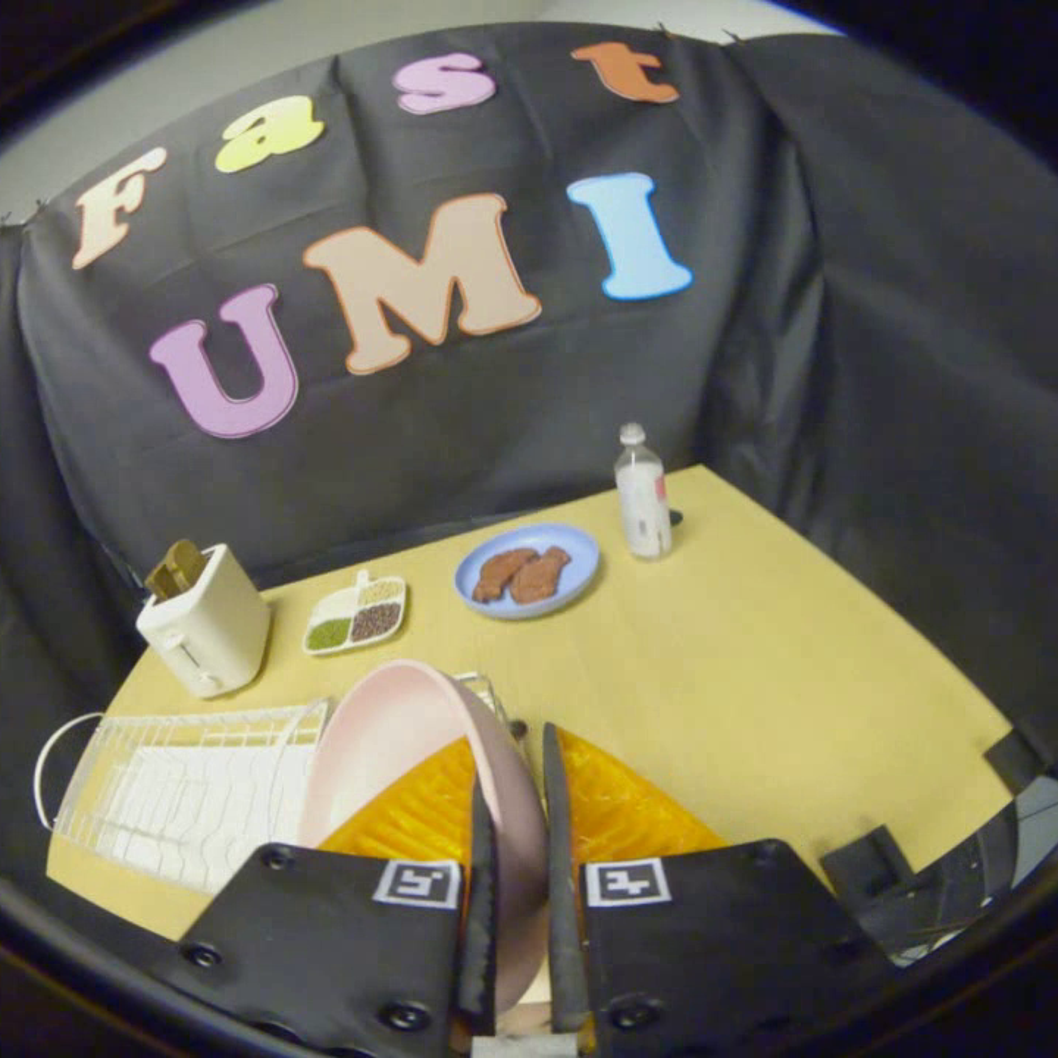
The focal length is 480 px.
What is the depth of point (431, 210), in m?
0.620
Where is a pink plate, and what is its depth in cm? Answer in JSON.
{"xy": [359, 761], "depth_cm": 21.3}
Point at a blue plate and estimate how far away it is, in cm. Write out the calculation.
Position in the image: (554, 534)
Edge pixels: (456, 590), (599, 554)
Apparent size = sqrt((599 - 456)^2 + (590 - 554)^2) = 147 px
True size ≈ 20.6 cm
Depth = focal length * true size / apparent size = 480 * 20.6 / 147 = 67.3 cm
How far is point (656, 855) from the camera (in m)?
0.076
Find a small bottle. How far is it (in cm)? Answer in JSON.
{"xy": [639, 465], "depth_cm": 56.2}
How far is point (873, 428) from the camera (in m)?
0.748
